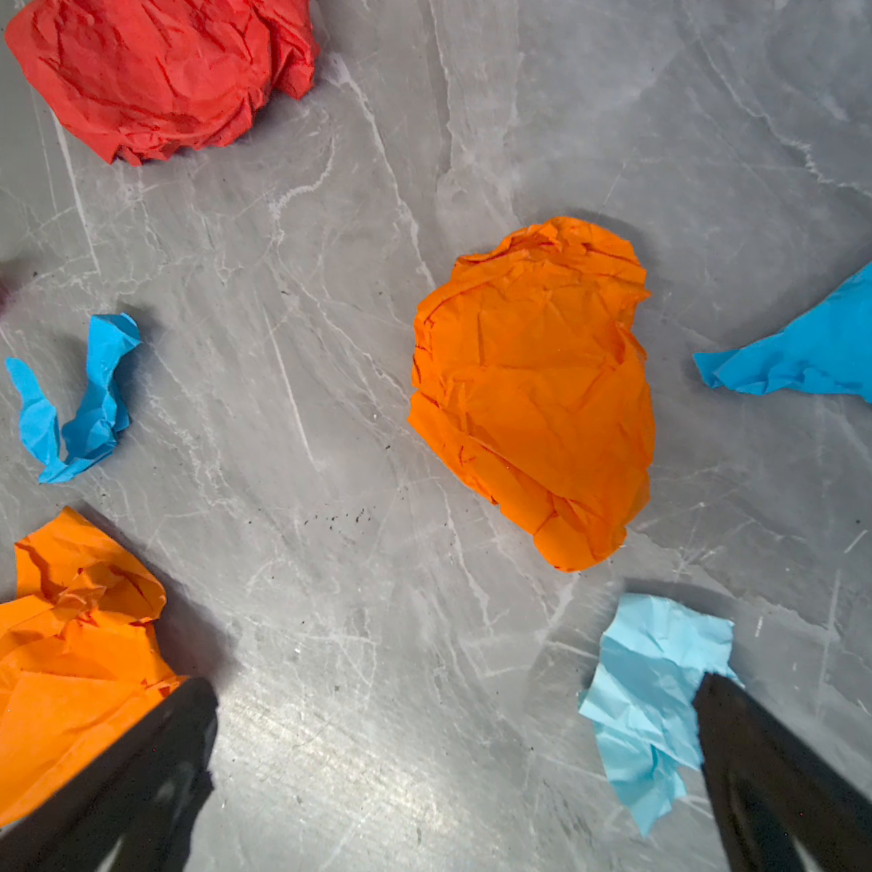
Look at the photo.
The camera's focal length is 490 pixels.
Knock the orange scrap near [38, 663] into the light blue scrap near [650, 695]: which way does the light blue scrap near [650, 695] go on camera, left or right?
right

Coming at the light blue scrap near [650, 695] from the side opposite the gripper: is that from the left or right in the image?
right

